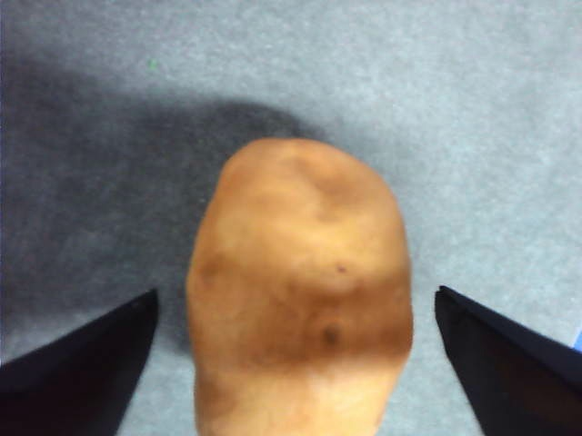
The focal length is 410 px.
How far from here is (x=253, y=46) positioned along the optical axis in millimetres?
129

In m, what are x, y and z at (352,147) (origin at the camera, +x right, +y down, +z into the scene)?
(0.019, -0.024, 0.141)

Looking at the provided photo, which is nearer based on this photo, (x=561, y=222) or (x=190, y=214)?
(x=190, y=214)

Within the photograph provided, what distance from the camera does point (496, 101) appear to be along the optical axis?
0.475ft

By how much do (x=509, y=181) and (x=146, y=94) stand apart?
0.129 meters

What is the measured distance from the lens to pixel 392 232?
106 millimetres

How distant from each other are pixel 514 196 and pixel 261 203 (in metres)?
0.106

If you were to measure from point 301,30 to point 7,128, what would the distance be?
0.094 metres

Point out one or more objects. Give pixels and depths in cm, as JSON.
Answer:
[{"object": "potato", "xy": [300, 291], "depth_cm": 9.2}]

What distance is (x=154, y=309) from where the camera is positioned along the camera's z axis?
0.125 m

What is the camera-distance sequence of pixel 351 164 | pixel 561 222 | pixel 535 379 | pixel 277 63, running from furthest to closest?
pixel 561 222, pixel 277 63, pixel 351 164, pixel 535 379

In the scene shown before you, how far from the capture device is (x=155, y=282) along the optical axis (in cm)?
14.3

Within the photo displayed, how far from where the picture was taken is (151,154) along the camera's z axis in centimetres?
13.2

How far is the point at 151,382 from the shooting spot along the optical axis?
152mm

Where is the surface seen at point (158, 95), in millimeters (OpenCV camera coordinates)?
(-43, -38, 129)

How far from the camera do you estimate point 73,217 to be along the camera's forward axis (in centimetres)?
13.4

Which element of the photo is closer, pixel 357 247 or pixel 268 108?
pixel 357 247

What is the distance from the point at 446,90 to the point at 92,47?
113 mm
